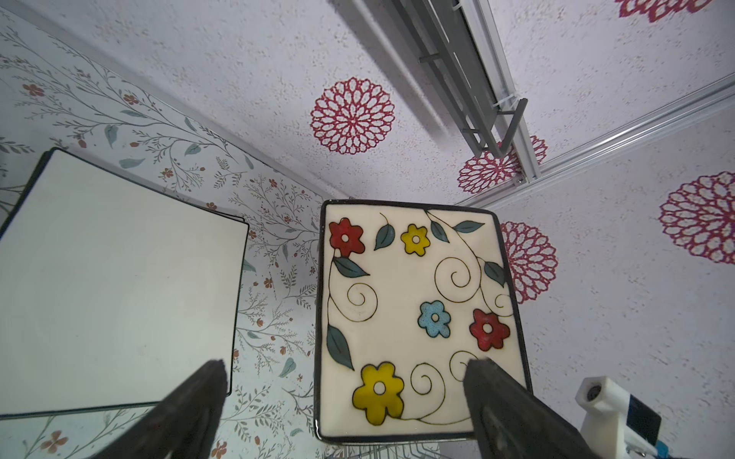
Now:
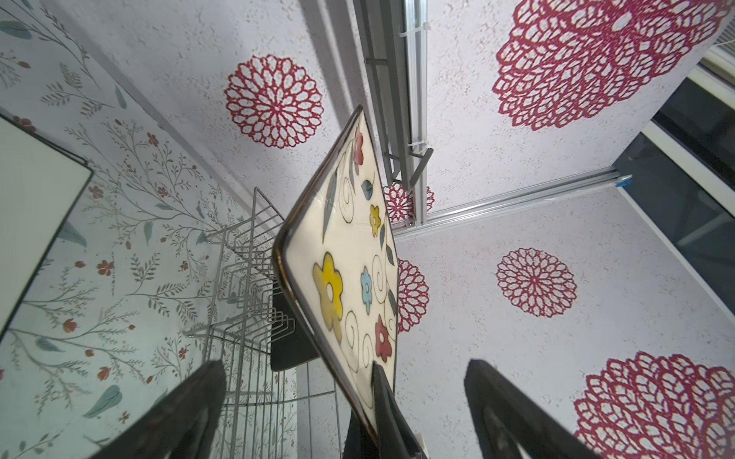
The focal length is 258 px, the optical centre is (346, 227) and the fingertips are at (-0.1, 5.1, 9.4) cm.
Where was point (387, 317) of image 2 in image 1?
[490, 299]
